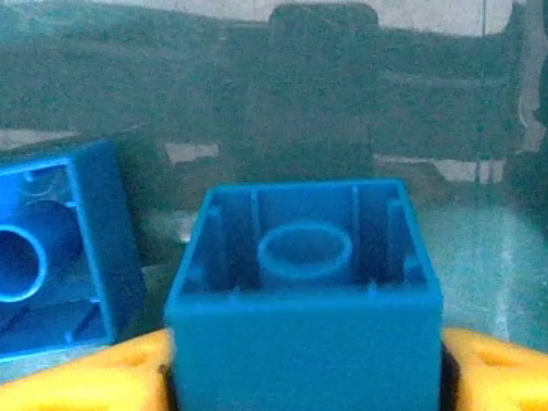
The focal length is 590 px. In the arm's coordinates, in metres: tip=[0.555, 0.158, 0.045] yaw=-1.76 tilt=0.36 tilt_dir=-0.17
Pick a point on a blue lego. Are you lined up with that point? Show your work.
Blue lego: pixel (303, 307)
Spot straight below the gripper: (316, 357)
Gap right in the picture ≈ -0.001 m
Gap up in the picture ≈ 0.018 m
Picture right, in the arm's axes = (cos(yaw), sin(yaw)) = (cos(-1.76), sin(-1.76)) = (-0.188, -0.982)
Picture up, in the arm's axes = (-sin(yaw), cos(yaw)) = (0.982, -0.188)
Move = gap right × picture right + gap up × picture up = -0.001 × (-0.188, -0.982) + 0.018 × (0.982, -0.188) = (0.018, -0.002) m
Goal = tip + move = (0.555, 0.158) + (0.018, -0.002) = (0.573, 0.156) m
Length of the move = √(0.018² + (-0.002)²) = 0.018 m
Lined up (within 0.02 m)? 0.018 < 0.02, so yes
